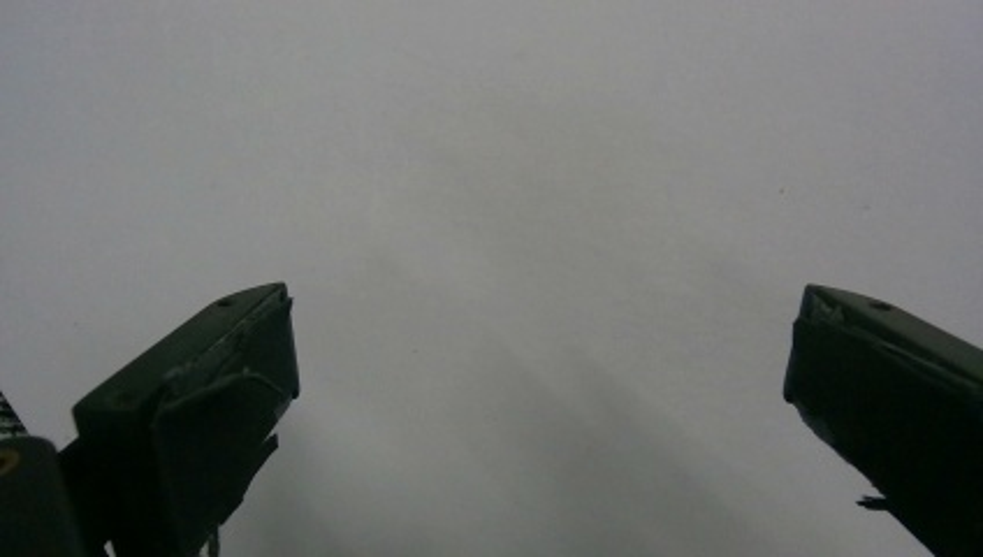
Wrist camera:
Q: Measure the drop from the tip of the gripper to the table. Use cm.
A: 3.7
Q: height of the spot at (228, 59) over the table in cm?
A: 0.0
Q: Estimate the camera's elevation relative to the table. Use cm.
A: 14.4
